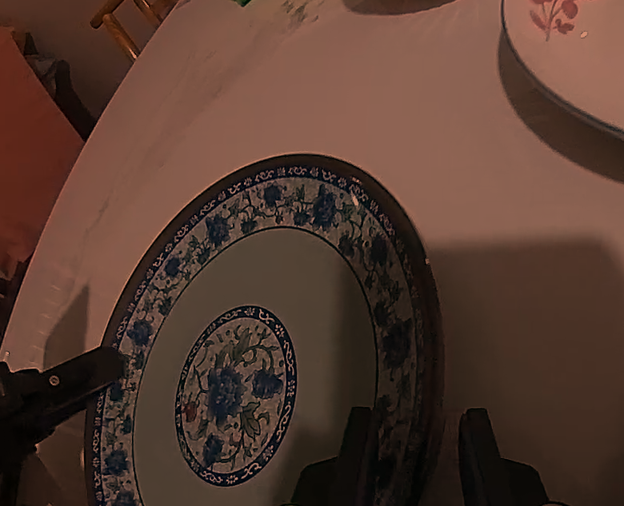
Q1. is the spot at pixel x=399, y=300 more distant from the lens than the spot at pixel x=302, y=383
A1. no

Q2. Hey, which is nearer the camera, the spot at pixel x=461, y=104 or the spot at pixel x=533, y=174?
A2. the spot at pixel x=533, y=174

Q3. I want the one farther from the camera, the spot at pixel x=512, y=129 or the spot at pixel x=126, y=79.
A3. the spot at pixel x=126, y=79

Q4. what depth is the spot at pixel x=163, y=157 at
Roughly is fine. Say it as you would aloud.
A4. fourteen inches

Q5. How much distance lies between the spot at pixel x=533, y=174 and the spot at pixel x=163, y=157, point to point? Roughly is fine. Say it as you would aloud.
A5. eleven inches

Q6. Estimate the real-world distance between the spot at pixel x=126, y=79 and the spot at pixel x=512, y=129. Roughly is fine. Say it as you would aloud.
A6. twenty-two inches

